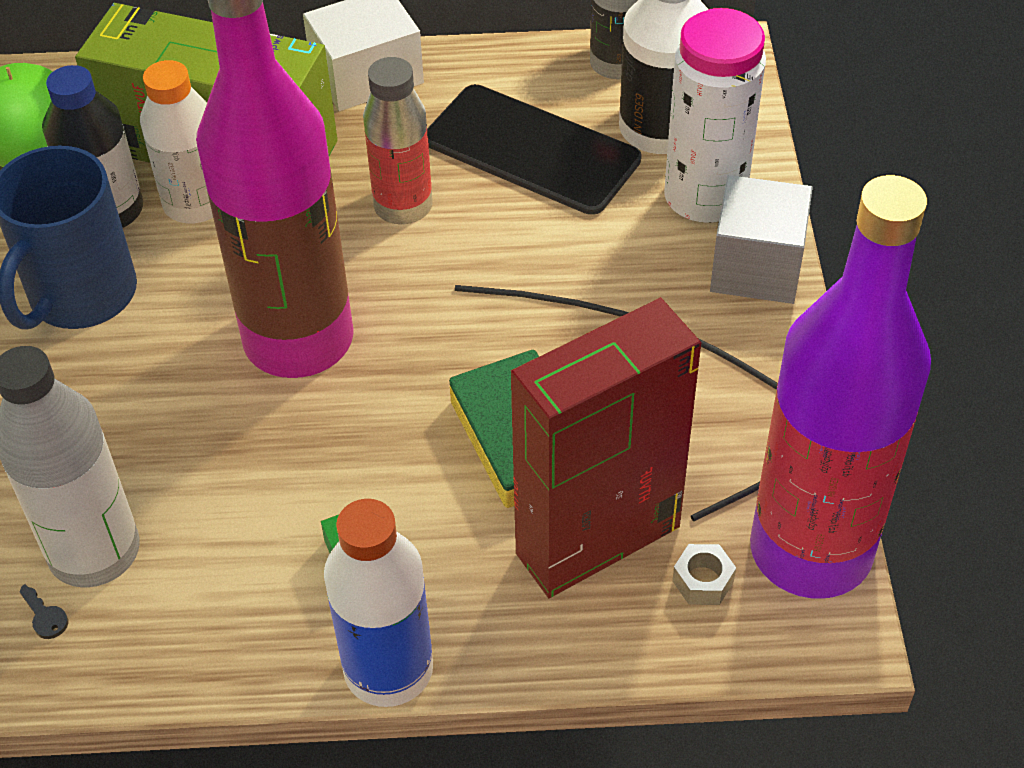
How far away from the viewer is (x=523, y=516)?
0.955 m

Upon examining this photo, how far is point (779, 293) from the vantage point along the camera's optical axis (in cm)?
111.9

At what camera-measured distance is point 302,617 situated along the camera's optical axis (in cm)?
97.9

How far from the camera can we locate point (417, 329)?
1.117 m

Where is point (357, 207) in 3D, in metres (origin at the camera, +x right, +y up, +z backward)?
(-0.112, 0.128, -1.190)

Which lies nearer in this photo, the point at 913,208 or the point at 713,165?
the point at 913,208

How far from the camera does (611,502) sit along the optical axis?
3.089 feet

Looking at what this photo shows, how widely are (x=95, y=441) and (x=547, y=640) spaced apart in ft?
0.936

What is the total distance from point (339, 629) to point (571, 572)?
156 mm

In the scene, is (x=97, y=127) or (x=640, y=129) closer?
(x=97, y=127)

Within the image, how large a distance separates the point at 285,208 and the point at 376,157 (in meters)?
0.176

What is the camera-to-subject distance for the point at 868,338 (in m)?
0.815

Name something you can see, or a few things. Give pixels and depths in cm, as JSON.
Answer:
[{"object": "box", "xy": [362, 43], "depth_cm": 122.2}, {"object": "key", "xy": [44, 615], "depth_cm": 97.8}]

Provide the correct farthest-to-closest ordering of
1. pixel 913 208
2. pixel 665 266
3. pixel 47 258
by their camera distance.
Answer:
pixel 665 266, pixel 47 258, pixel 913 208

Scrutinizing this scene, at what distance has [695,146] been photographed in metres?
1.113

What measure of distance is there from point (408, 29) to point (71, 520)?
0.485 m

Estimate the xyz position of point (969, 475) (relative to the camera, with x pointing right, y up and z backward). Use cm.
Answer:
(59.1, -11.8, -211.3)

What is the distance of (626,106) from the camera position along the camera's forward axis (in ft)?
3.951
